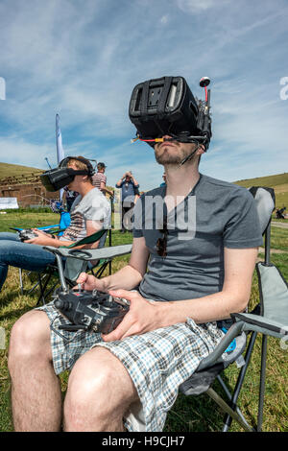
Query: how wide would u say the grey t-shirt at (194, 237) is
Result: 467 millimetres.
Query: Can you see whether the grey t-shirt at (194, 237) or the plaid shorts at (142, 362) is farther from the camera?
Result: The grey t-shirt.
